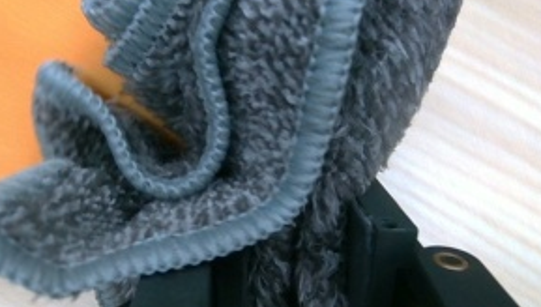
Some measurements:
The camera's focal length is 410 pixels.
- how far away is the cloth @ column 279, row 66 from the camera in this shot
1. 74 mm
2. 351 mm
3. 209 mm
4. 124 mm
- 1
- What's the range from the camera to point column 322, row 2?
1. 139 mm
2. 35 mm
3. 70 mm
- 3
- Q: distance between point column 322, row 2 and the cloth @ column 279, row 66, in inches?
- 0.5 in
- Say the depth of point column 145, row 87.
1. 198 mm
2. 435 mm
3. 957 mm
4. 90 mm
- 4
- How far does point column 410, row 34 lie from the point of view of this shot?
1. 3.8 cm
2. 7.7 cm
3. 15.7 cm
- 2
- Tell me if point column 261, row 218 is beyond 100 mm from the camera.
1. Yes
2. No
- 2
